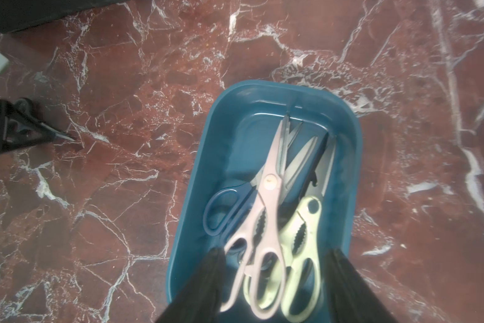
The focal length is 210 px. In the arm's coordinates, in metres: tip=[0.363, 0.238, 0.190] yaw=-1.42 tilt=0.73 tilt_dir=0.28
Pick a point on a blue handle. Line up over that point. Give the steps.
Blue handle: pixel (244, 189)
Spot straight below the gripper: (290, 222)
Offset right in the image ≈ -0.054 m
Offset up in the image ≈ 0.035 m
Image right, in the arm's axes = (cos(yaw), sin(yaw)) = (cos(-1.42), sin(-1.42)) = (0.150, -0.989)
Image up, in the arm's axes = (-sin(yaw), cos(yaw)) = (0.989, 0.150)
Move = offset right × image right + offset up × image up = -0.054 × (0.150, -0.989) + 0.035 × (0.989, 0.150) = (0.027, 0.059) m
New position = tip + move = (0.363, 0.238) + (0.027, 0.059) = (0.390, 0.297) m
Distance to move = √(0.027² + 0.059²) = 0.065 m
Lined up to begin with (within 0.02 m)? 0.065 ≥ 0.02, so no
